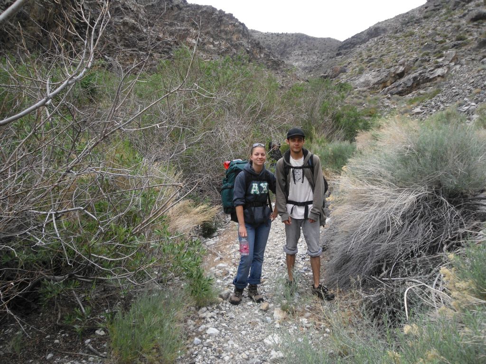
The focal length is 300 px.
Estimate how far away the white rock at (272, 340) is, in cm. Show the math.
Opposite edges: (263, 341), (280, 338)
Real size ≈ 16.1 cm
Size in the image = √((280 − 263)² + (341 − 338)²) = 17 px
Depth = focal length × real size / size in the image = 300 × 16.1 / 17 = 284.1 cm
